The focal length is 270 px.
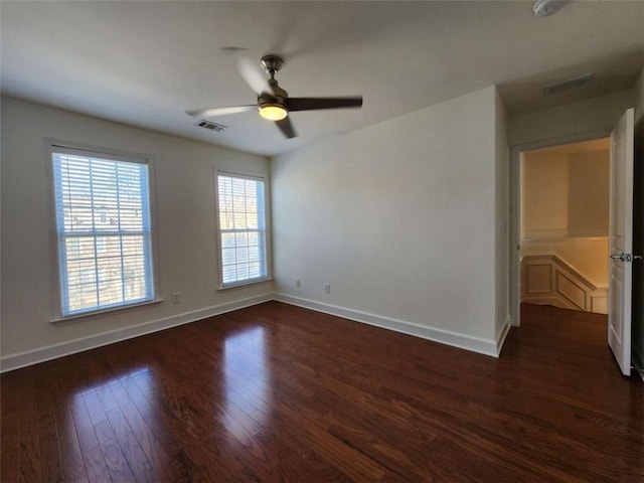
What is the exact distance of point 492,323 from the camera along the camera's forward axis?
2.54m

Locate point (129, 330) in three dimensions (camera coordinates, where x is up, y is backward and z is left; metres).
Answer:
(-1.05, -3.19, 2.27)

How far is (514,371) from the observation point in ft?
7.45

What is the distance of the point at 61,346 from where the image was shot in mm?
2758

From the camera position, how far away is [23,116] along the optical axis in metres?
2.55

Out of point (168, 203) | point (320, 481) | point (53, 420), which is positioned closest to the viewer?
point (320, 481)

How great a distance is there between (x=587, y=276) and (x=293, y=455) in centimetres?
572

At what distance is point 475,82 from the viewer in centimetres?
237

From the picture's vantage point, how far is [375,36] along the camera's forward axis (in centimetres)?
180

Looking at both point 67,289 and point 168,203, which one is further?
point 168,203

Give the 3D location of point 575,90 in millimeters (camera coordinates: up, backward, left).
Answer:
(1402, -2508, -2343)

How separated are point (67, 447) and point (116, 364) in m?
1.08

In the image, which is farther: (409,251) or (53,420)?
(409,251)

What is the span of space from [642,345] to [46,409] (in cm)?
459

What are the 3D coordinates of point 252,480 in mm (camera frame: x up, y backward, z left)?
(-1193, -1352, 349)

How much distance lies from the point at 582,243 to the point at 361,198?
4.23 metres

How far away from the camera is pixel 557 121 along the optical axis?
114 inches

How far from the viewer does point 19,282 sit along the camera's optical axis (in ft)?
8.33

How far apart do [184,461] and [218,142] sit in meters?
3.62

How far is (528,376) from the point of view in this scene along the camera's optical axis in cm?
219

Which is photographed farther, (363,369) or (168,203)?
(168,203)

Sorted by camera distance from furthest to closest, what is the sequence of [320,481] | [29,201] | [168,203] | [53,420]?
1. [168,203]
2. [29,201]
3. [53,420]
4. [320,481]

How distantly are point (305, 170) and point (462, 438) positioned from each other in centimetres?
358
